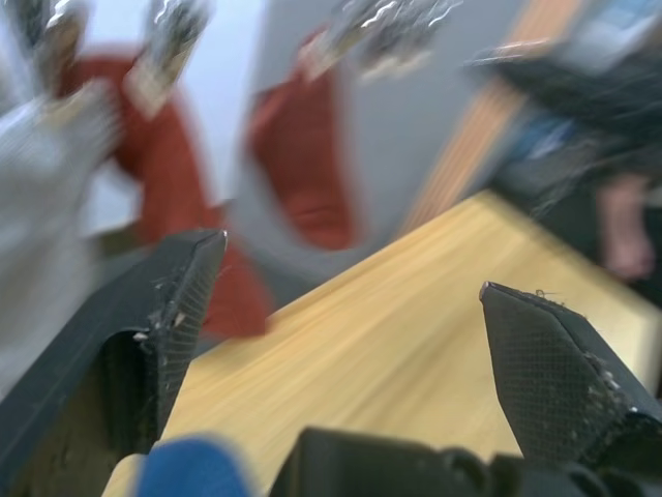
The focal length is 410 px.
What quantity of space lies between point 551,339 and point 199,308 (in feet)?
0.224

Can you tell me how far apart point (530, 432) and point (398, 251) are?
36.7 cm

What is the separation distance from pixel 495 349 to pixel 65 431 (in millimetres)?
86

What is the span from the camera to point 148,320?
0.063m

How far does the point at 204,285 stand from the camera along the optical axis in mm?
84

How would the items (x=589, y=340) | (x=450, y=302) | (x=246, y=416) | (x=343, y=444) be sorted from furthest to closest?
(x=450, y=302), (x=246, y=416), (x=589, y=340), (x=343, y=444)

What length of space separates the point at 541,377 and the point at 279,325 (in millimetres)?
281

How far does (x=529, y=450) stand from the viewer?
0.081 metres

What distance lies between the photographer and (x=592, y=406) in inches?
2.62

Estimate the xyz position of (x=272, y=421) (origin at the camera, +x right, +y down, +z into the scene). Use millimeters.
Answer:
(-41, 117, 277)

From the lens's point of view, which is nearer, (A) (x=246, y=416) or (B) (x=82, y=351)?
(B) (x=82, y=351)

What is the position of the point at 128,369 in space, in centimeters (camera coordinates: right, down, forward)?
(-3.2, 1.9, 6.3)

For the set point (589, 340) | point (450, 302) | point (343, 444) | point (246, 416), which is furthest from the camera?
point (450, 302)

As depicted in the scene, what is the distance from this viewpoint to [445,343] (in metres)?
0.353

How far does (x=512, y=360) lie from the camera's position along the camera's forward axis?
90 millimetres

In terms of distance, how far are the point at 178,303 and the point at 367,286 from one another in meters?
0.336

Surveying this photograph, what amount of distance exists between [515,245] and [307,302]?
0.262 meters

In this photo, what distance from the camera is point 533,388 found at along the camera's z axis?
8.2 cm

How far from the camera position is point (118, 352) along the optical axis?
0.062 metres

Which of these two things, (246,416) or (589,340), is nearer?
(589,340)

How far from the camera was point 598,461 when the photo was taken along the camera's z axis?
0.208ft

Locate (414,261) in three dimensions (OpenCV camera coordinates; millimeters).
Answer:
(86, 13, 435)

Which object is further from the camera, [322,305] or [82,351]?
[322,305]
